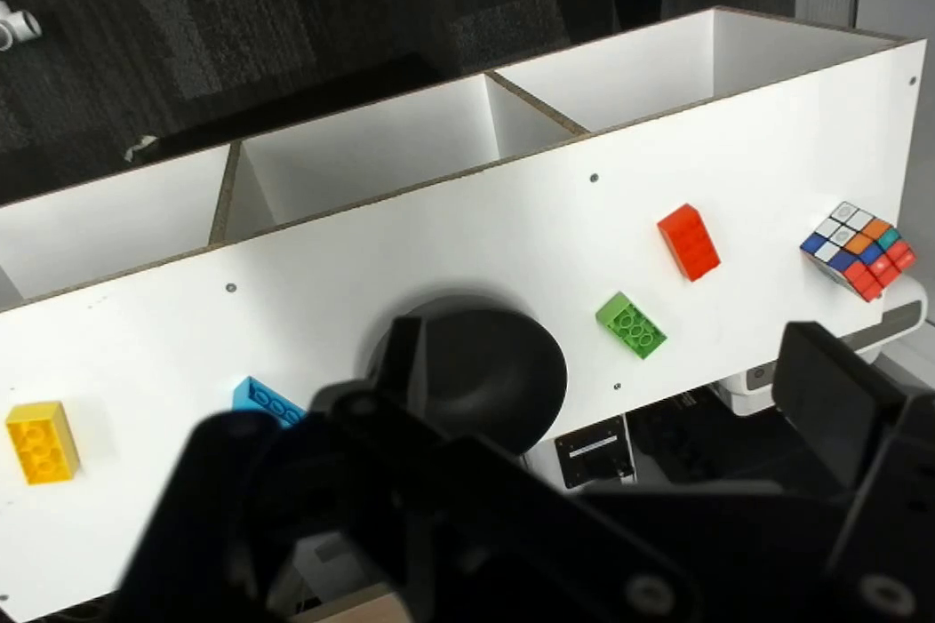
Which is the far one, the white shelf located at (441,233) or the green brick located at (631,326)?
the green brick
